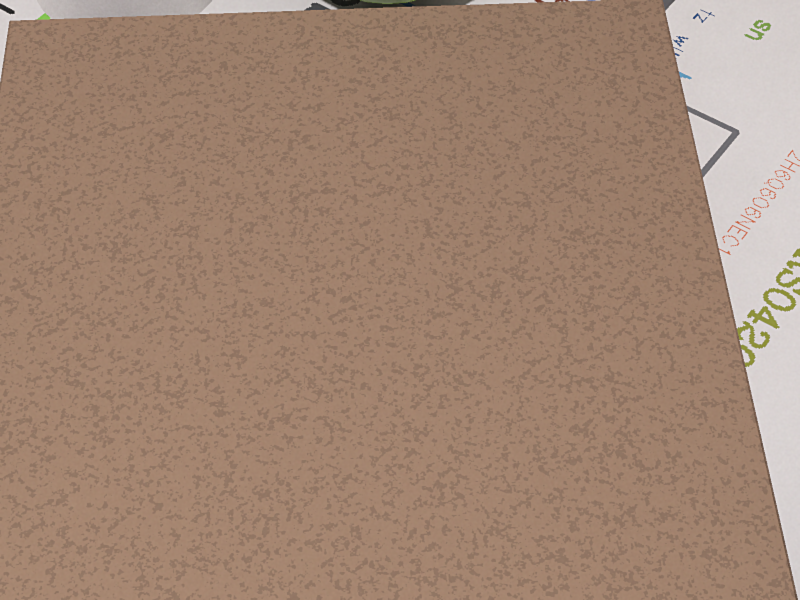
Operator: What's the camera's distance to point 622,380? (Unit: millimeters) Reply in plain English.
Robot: Looking through the camera, point 622,380 is about 440 millimetres away.
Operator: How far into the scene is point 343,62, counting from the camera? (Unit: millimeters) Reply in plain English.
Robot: From the lens, point 343,62 is about 518 millimetres away.
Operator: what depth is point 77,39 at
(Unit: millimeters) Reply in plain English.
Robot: Point 77,39 appears at a camera distance of 525 millimetres.
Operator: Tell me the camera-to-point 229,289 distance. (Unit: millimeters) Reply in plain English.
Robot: From the lens, point 229,289 is about 460 millimetres away.
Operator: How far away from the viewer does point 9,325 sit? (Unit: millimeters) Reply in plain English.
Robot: Relative to the camera, point 9,325 sits at a depth of 452 millimetres.
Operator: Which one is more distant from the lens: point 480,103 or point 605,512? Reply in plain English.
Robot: Checking point 480,103 against point 605,512, the farther from the camera turns out to be point 480,103.
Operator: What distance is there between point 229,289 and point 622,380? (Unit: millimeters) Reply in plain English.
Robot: The Euclidean distance from point 229,289 to point 622,380 measures 113 millimetres.
